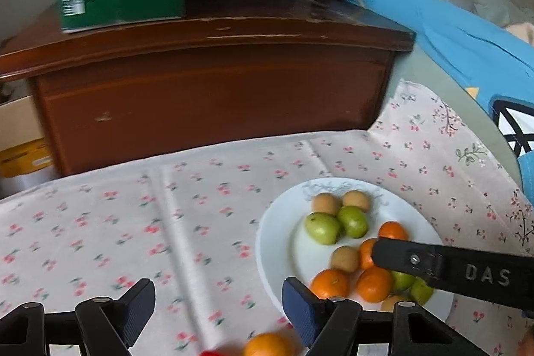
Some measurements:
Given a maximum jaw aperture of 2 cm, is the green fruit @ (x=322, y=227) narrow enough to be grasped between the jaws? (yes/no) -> no
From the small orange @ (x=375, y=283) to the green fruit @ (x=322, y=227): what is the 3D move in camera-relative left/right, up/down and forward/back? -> left: 3.4 cm; up: 4.4 cm; forward: 4.5 cm
